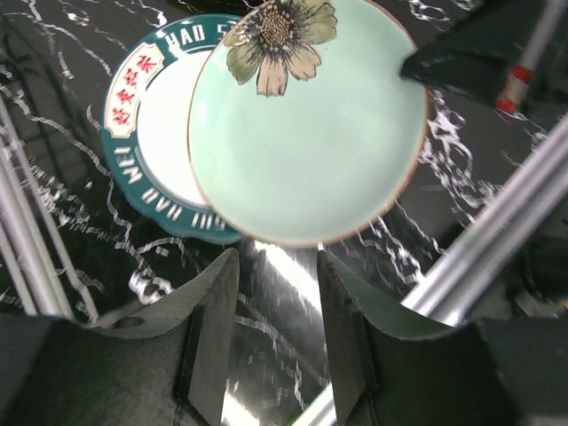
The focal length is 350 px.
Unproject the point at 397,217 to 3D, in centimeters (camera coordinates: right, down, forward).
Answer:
(11.3, 0.2, 34.8)

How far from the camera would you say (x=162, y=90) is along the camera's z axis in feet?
1.010

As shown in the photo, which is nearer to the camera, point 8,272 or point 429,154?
point 8,272

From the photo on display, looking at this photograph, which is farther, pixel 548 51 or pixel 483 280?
pixel 483 280

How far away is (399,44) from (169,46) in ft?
0.645

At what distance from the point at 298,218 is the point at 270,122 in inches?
3.30

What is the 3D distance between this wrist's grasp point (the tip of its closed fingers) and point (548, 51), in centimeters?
15.3

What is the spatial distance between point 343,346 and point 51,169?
1.051ft

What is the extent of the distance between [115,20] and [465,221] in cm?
40.0

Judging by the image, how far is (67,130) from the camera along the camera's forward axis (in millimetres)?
313

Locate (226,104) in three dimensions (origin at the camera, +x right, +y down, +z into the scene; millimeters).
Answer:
(-51, -97, 300)

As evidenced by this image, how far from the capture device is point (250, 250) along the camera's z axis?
326 millimetres

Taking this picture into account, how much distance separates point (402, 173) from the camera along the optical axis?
239mm

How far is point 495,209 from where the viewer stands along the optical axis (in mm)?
363

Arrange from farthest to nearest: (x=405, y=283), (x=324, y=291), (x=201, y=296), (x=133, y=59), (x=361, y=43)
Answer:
(x=405, y=283)
(x=133, y=59)
(x=361, y=43)
(x=324, y=291)
(x=201, y=296)

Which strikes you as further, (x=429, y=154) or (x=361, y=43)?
(x=429, y=154)

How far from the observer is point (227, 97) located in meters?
0.300

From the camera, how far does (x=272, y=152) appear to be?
11.04 inches

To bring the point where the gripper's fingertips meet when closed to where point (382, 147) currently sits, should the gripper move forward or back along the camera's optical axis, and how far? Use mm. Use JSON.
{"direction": "forward", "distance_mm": 99}

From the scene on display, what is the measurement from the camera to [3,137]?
305mm

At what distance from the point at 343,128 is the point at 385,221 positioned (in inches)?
4.92

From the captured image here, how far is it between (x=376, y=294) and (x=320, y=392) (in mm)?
268

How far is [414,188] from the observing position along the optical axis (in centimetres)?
35.3

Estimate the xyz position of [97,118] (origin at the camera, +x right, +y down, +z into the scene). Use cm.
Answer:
(-17.4, -9.0, 31.7)

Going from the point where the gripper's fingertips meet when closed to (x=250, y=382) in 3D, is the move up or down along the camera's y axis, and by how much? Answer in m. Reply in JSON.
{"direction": "down", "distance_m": 0.133}

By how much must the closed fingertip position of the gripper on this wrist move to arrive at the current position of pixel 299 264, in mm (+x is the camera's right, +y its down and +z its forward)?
(16, 26, 182)

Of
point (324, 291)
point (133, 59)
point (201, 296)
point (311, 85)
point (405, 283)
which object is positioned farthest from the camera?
point (405, 283)
